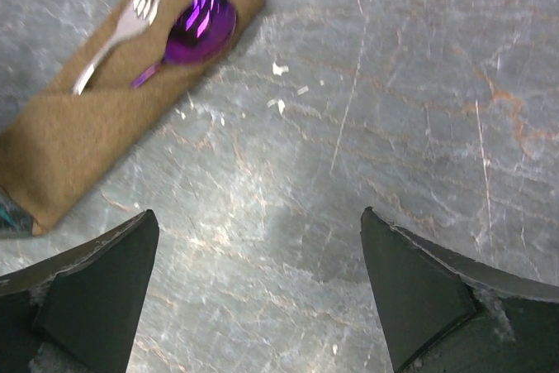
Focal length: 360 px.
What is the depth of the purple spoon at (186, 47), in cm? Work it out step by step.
True size ≈ 2.8 cm
Endpoints: (169, 34), (202, 60)
Size in the image = √((202 − 169)² + (60 − 34)²) = 42 px
Distance = focal length × true size / size in the image = 360 × 2.8 / 42 = 24.0 cm
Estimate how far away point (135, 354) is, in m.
0.26
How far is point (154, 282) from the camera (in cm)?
25.9
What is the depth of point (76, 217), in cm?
28.0
